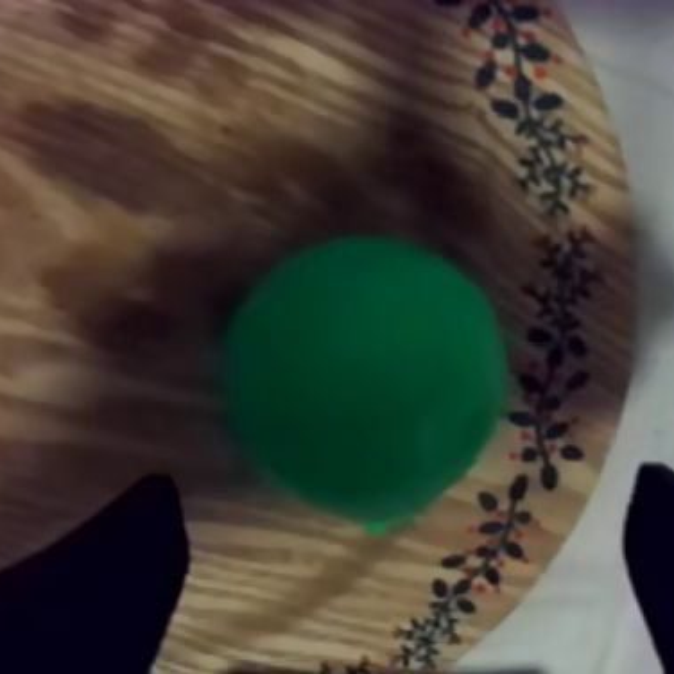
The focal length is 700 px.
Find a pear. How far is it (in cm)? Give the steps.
Location: (366, 377)
Opposite edges: (252, 290), (476, 458)
Size in pixels = √((476 - 252)² + (458 - 290)²) = 280 px
Physical size ≈ 6.0 cm
Distance from the camera = focal length × physical size / size in pixels = 700 × 6.0 / 280 = 15.0 cm
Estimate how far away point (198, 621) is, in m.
0.200
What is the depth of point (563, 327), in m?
0.190
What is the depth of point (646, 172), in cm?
19.0
